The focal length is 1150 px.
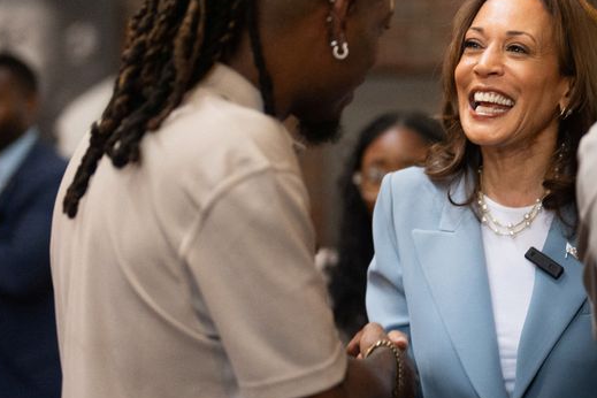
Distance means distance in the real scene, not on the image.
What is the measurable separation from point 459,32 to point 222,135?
3.48 ft

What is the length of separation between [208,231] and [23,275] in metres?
2.14

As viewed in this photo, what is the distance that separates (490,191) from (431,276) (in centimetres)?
24

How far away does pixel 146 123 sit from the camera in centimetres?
154

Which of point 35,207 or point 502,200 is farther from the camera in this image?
point 35,207

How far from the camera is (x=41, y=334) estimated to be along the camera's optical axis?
11.6 feet

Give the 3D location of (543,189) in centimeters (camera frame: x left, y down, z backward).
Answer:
(-48, -2, -225)

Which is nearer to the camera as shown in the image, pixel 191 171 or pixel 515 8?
pixel 191 171

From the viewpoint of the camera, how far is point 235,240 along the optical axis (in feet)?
4.70

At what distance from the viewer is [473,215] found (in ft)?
7.43

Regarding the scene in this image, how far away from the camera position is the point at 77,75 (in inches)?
261

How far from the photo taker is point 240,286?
144cm

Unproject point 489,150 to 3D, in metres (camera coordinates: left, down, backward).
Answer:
(-0.38, -0.10, -2.33)

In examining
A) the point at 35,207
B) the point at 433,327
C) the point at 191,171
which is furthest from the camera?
the point at 35,207

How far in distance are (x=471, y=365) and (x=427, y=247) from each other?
0.26 m

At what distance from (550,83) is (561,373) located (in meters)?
0.58

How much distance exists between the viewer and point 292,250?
1458 mm

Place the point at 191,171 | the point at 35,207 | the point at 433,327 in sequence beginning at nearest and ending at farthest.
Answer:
1. the point at 191,171
2. the point at 433,327
3. the point at 35,207

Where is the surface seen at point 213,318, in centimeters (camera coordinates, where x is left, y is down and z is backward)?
(11, 15, -147)

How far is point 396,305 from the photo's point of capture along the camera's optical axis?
2273 millimetres

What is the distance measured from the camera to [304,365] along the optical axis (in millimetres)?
1471

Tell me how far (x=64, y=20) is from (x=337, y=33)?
533 centimetres
